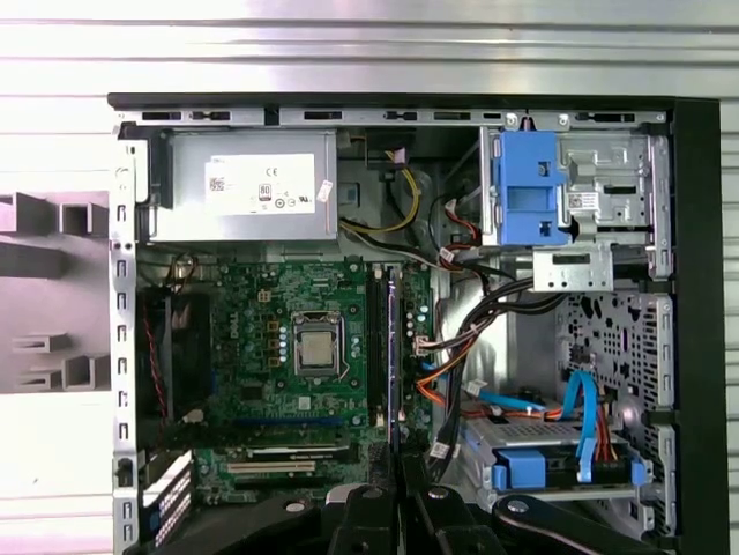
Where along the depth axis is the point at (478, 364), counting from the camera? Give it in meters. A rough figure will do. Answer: Around 0.50 meters.
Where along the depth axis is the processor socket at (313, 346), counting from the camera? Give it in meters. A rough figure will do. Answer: Around 0.47 meters.
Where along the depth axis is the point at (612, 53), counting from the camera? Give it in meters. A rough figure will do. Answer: Around 0.51 meters.
